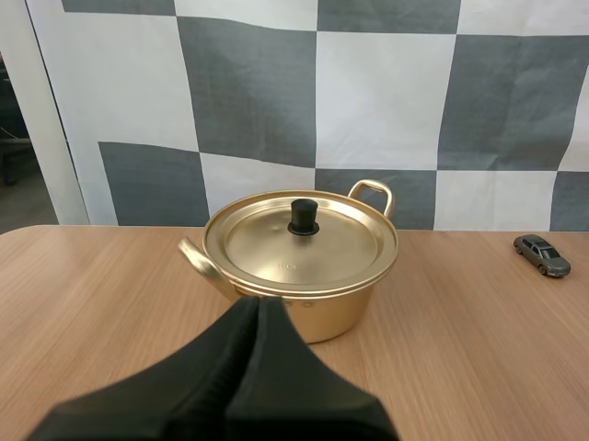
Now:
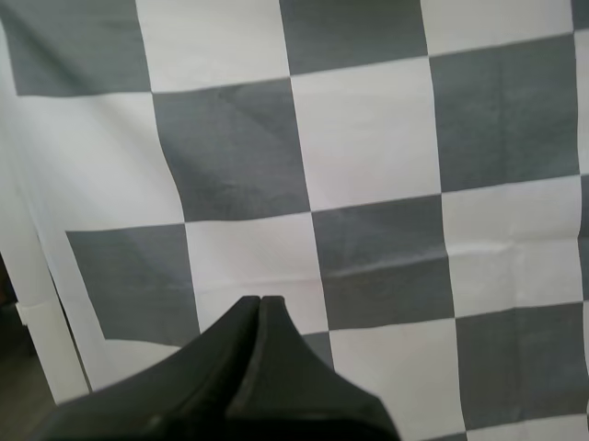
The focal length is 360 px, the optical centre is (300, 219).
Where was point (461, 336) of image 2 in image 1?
[457, 61]
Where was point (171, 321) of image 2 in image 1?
out of view
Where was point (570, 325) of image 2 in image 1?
[574, 65]
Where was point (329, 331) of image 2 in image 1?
[317, 30]
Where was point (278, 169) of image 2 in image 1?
out of view
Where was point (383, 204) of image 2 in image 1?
out of view
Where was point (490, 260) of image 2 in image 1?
out of view
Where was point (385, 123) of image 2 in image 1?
out of view
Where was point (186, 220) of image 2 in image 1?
out of view
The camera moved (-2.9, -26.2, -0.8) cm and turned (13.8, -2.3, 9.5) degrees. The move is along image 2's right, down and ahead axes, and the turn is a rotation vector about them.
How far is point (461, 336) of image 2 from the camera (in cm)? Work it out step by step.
Match in image 1: (457, 61)
Lens distortion: small
Without the rotation = (457, 61) rotated by (-13.8, 2.3, -9.5) degrees = (442, 131)
Shift in y = 131 - 336 = -205 px
Pixels from centre = 131 - 219 = -88 px
Depth = (focal length * move down - pixels from centre * move ahead) / shift = (360 * (-26.2) - (-88) * (-0.8)) / (-205) = (-9432 - 70.4) / (-205) = -9502.4 / (-205) = 46.4 cm
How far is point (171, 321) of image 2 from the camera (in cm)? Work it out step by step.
Match in image 1: out of view, so can't triangulate
Depth by eye: about 45.9 cm
